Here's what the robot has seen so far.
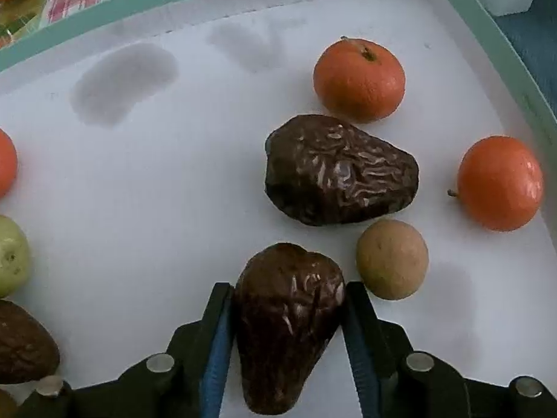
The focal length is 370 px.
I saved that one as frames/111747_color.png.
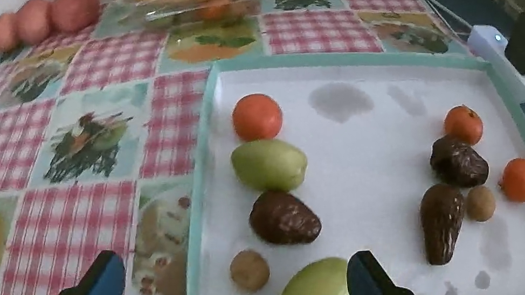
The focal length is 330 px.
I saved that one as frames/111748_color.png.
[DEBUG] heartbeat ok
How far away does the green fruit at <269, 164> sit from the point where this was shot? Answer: Approx. 21.4 cm
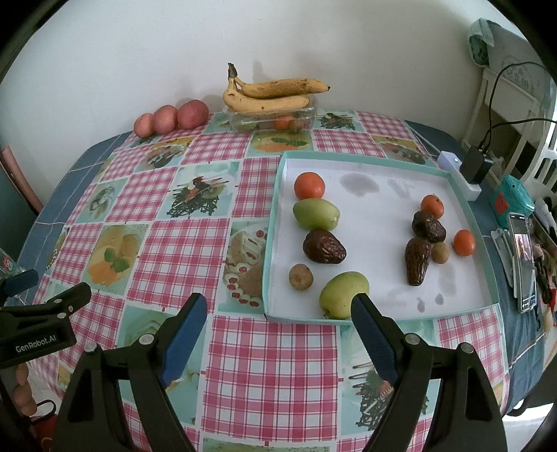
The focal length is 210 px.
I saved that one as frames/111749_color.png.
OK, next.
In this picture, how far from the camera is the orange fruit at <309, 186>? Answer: Approx. 24.7 cm
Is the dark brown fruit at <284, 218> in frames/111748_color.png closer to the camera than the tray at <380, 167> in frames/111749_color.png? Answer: Yes
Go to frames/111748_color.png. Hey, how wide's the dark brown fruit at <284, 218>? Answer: Approx. 4.4 cm
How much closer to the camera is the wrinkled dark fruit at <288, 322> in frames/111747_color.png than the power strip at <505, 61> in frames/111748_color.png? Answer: 17.2 cm
